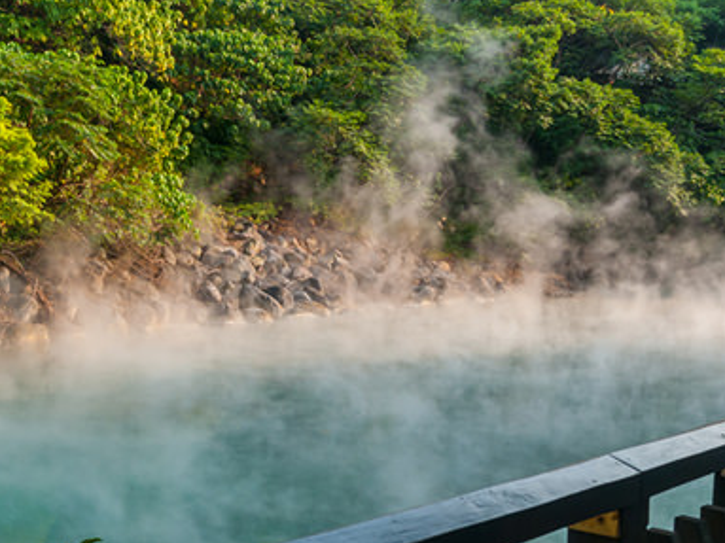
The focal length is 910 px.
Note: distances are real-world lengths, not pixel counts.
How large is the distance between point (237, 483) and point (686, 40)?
56.7 ft

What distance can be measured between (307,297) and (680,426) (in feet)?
22.9

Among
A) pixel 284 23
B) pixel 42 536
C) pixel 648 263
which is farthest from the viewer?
pixel 648 263

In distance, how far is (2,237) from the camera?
11.0 metres

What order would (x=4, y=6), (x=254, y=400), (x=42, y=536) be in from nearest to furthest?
1. (x=42, y=536)
2. (x=254, y=400)
3. (x=4, y=6)

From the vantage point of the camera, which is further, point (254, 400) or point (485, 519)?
point (254, 400)

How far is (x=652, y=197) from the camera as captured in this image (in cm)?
1916

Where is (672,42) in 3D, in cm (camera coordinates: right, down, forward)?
(656, -483, 1973)

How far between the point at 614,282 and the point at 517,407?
11483 millimetres

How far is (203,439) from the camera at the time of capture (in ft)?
23.5

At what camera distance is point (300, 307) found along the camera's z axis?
1402 cm

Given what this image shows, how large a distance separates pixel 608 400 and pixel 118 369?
5.09 m

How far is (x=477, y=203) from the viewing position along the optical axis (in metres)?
18.3

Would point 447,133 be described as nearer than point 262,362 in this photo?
No

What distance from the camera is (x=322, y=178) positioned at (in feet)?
51.5

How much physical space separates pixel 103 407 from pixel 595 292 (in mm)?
13495

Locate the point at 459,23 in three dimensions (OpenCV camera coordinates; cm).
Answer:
(200, -517, 1930)

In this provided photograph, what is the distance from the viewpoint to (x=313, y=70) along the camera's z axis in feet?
54.5

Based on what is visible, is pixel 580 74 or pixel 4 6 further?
pixel 580 74

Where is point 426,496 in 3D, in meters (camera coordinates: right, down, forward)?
(0.43, 1.50, 6.00)

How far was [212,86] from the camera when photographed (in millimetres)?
14478

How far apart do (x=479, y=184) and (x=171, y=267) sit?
7.47 meters

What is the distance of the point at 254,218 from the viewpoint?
15520 mm
